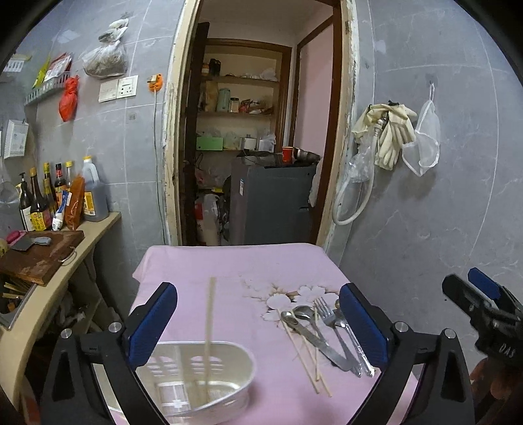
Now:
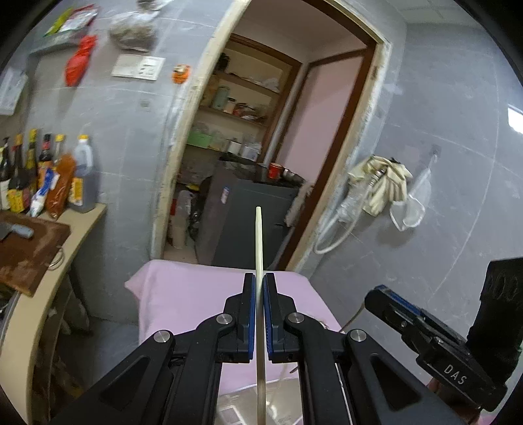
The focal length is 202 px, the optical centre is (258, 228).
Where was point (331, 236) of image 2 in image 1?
[354, 204]
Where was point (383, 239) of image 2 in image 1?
[406, 193]
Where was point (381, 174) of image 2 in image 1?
[384, 122]
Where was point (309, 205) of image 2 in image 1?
[323, 177]
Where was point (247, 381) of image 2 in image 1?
hidden
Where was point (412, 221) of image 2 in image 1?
[429, 161]
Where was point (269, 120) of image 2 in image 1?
[276, 109]
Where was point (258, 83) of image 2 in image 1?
[255, 77]
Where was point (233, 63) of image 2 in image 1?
[225, 65]
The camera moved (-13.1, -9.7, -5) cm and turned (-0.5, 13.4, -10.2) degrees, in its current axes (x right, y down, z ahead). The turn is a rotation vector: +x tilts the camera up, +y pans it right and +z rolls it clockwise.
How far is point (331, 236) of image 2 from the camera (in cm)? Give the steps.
Match in image 1: (354, 204)
Lens distortion: too large to triangulate
Depth by eye ≈ 100.5 cm
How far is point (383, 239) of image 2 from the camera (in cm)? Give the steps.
Match in image 1: (406, 193)
Lens distortion: too large to triangulate
Depth by eye ≈ 74.8 cm
